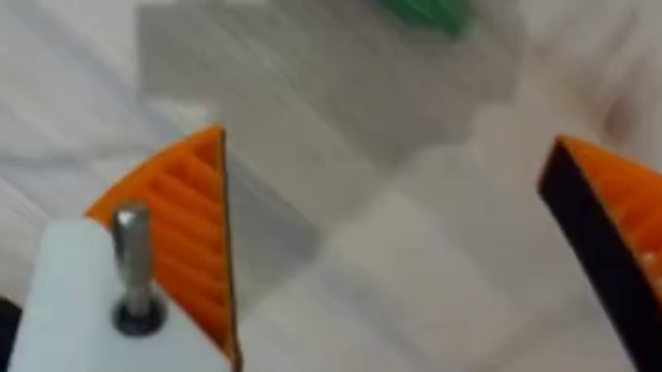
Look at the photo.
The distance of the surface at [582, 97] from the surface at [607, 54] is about 23 millimetres.
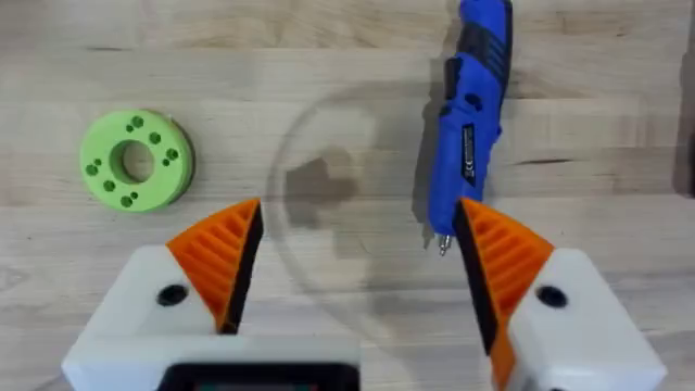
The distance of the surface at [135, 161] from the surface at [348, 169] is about 191 millimetres.
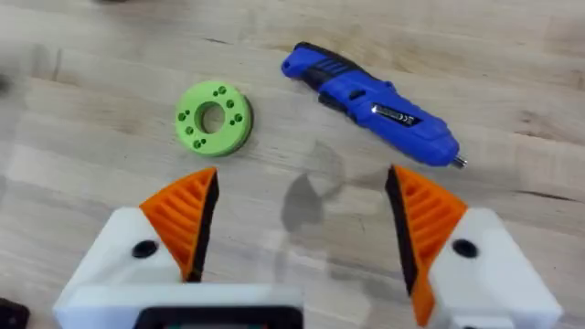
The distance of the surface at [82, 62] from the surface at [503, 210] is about 541 millimetres.
